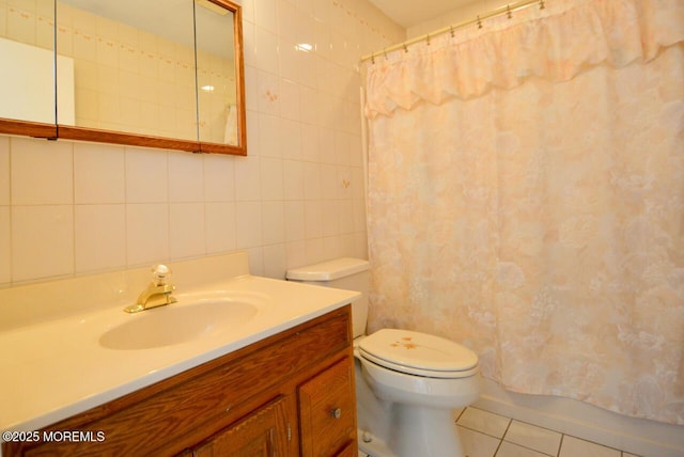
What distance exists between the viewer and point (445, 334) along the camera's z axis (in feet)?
5.36

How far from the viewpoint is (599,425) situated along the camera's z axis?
1369 millimetres

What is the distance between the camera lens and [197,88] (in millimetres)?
1114

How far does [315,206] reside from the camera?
1.58 m

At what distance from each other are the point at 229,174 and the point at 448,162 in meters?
1.02

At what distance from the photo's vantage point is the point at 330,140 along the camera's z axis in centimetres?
168

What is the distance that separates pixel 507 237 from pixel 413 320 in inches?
25.0

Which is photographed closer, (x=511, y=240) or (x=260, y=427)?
(x=260, y=427)

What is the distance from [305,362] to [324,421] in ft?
0.56

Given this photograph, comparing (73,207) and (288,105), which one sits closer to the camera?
(73,207)

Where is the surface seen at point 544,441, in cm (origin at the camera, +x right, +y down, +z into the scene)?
(86, 91, 139)

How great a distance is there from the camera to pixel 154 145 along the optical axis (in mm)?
980

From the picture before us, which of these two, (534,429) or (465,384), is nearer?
(465,384)

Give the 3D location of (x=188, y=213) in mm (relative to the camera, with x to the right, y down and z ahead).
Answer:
(-509, -51, 1081)

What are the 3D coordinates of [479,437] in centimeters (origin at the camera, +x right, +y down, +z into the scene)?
(60, 92, 143)

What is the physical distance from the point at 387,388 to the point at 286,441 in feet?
1.89

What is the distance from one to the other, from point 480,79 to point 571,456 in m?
1.61

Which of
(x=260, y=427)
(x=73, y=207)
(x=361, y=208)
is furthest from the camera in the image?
(x=361, y=208)

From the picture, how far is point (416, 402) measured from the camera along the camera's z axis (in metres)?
1.16

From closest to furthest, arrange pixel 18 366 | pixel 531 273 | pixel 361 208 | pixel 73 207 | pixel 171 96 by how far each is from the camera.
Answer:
pixel 18 366
pixel 73 207
pixel 171 96
pixel 531 273
pixel 361 208

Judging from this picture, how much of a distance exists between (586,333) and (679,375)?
0.94 ft

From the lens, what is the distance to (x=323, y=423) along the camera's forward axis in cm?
82

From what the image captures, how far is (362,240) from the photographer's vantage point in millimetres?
1907
